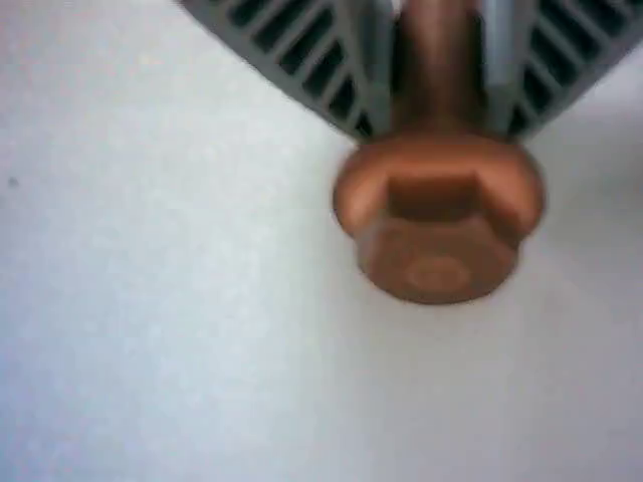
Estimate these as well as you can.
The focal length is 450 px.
Depth-wise, of the surface at <385, 307> and the surface at <251, 78>, the nearer is the surface at <251, 78>.
Of the surface at <33, 68> and the surface at <493, 311>, the camera is closer to the surface at <33, 68>.
The surface at <213, 47> is at a depth of 11 cm.
Taking depth into account, the surface at <33, 68> and the surface at <493, 311> are 14 cm apart.
Taking depth into account, the surface at <385, 307> and the surface at <213, 47> are 9 cm apart.
